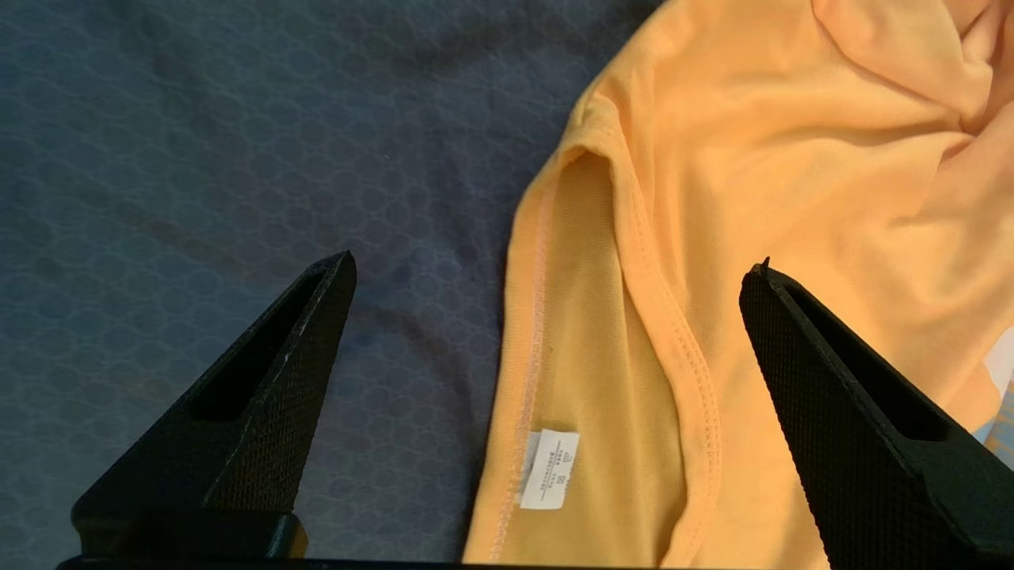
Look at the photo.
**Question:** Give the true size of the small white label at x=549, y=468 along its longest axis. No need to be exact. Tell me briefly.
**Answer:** Around 2 cm long.

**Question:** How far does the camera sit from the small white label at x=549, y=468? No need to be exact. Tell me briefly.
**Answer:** 14 cm from the camera.

